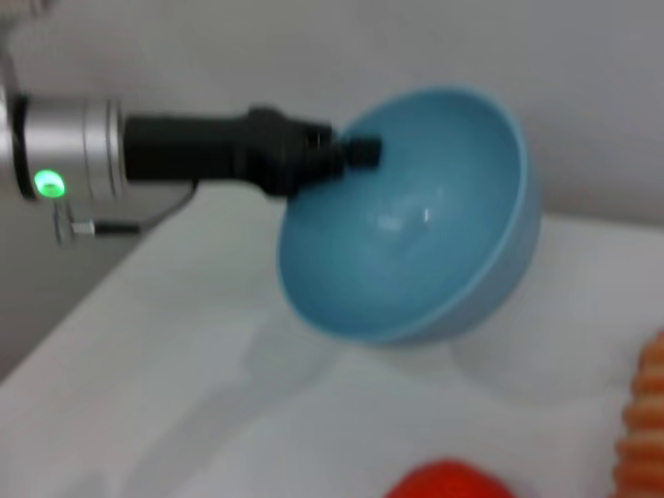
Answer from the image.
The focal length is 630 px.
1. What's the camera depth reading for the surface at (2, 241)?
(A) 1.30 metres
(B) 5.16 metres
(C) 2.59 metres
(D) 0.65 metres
(A)
